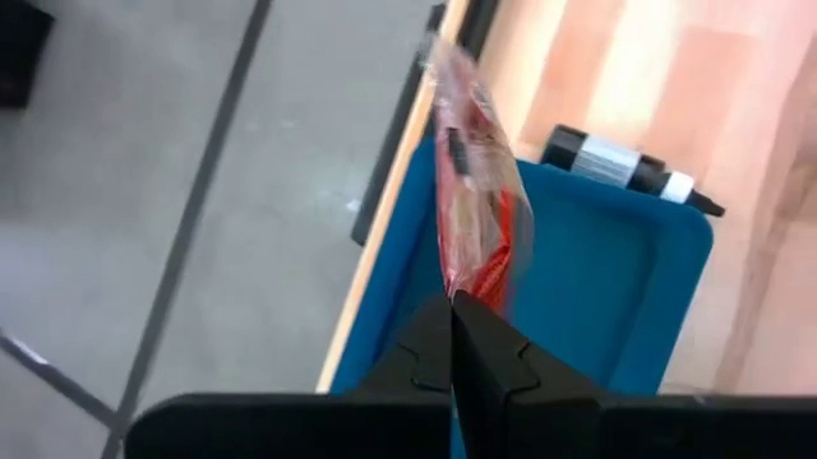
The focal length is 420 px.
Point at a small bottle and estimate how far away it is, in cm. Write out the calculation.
Position in the image: (580, 152)
Endpoints: (547, 141), (709, 197)
Size in the image = sqrt((709 - 547)^2 + (197 - 141)^2) = 171 px
True size: about 11.2 cm
Distance = focal length * true size / size in the image = 420 * 11.2 / 171 = 27.5 cm
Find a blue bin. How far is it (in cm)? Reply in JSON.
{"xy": [622, 242], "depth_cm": 29.9}
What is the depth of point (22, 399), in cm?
172.1
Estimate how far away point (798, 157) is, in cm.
27.1
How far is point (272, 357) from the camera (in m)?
1.353
